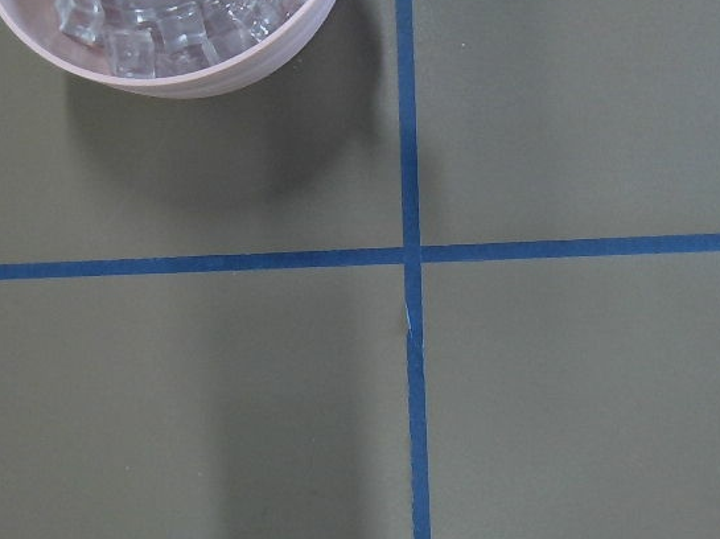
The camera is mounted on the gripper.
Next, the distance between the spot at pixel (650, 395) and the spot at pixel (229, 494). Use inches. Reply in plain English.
My estimate is 9.8 inches.

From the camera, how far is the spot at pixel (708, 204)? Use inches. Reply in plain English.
13.8 inches.

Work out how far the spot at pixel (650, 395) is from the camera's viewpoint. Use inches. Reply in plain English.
About 13.6 inches from the camera.

